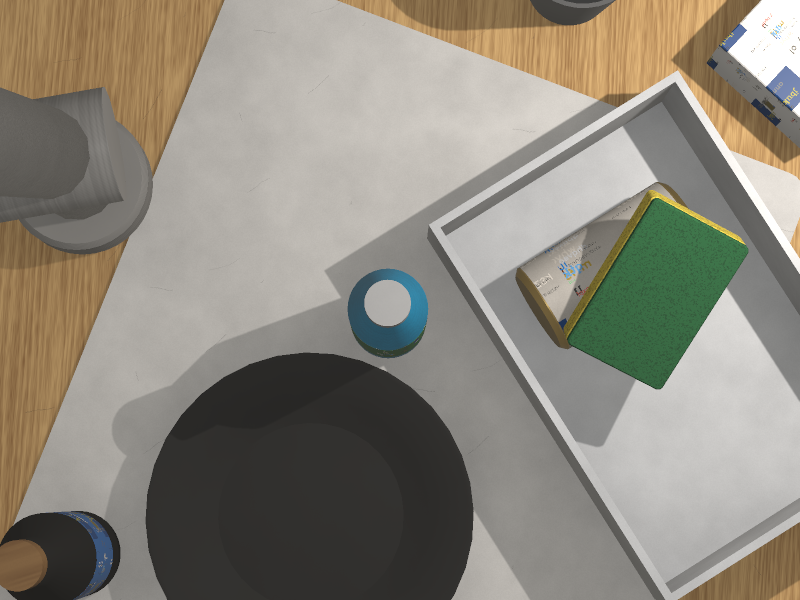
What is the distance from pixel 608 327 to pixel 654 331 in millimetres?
31

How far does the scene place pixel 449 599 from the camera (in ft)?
4.62

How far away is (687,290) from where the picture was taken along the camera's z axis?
1.36 meters

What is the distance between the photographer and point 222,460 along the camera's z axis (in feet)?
4.71

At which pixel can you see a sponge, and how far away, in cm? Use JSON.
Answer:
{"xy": [655, 290], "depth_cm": 135.5}

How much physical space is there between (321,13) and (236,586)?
0.41 metres

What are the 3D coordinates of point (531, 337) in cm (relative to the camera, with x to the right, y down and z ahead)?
(9.3, 2.7, 144.6)

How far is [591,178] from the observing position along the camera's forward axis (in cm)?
145.7

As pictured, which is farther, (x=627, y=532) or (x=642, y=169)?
(x=642, y=169)

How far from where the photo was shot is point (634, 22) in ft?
4.83

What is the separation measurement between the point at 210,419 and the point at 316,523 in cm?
10.4

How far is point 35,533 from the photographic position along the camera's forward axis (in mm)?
1265

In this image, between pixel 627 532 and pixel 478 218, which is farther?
pixel 478 218

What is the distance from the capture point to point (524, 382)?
55.02 inches

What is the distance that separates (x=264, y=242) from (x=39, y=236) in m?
0.16

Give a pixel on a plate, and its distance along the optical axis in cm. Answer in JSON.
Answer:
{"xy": [309, 489], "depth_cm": 143.5}

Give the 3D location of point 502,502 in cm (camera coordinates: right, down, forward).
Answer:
(7.2, 14.2, 143.9)

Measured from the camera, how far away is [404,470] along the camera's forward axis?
143.4 cm
